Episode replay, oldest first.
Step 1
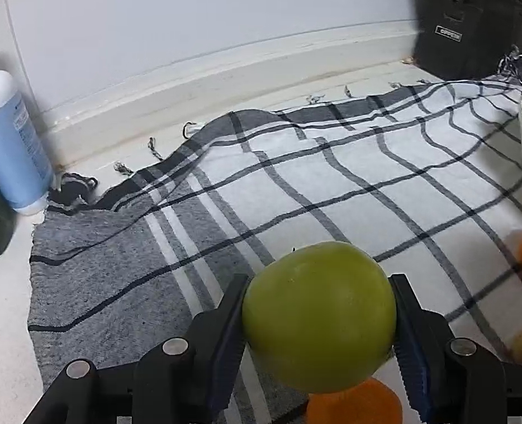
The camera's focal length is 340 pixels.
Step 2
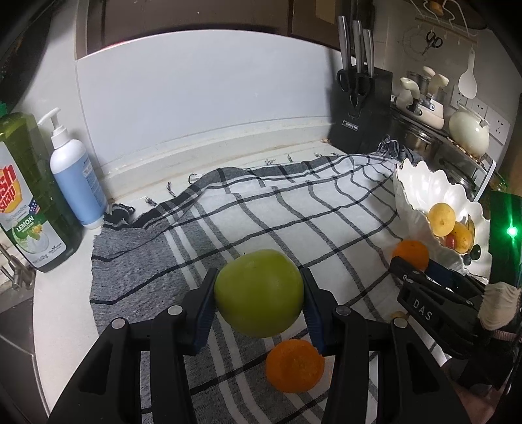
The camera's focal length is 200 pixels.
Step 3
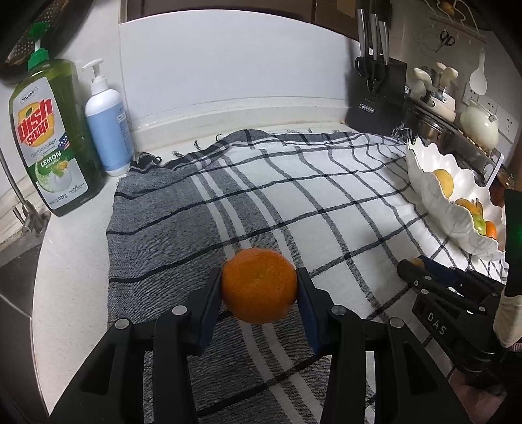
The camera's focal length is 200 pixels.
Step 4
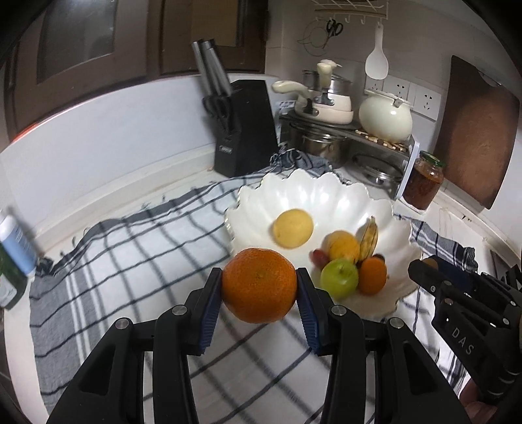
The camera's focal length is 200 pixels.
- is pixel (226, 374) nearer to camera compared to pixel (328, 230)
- yes
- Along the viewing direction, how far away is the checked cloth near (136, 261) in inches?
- 10.7 inches
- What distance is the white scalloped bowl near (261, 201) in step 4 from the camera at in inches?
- 12.9 inches
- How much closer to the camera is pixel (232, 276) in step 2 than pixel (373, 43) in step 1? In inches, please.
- 12.9 inches
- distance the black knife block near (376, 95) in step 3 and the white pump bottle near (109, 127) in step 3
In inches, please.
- 21.0 inches
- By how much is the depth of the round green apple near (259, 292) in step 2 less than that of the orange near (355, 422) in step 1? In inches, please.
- 1.6 inches
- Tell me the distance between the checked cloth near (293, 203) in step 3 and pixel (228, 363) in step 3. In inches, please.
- 7.0 inches
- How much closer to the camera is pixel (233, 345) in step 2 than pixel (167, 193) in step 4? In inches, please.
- 10.6 inches
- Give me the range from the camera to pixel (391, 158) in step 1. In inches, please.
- 11.6 inches
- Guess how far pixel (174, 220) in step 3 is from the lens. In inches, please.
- 7.8 inches
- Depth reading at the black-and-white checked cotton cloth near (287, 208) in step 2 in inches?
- 10.9 inches
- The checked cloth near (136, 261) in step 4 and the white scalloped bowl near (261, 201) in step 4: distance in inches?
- 8.9 inches
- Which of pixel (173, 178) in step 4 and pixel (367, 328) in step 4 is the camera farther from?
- pixel (173, 178) in step 4
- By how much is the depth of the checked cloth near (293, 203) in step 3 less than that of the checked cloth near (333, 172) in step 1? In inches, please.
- 2.3 inches
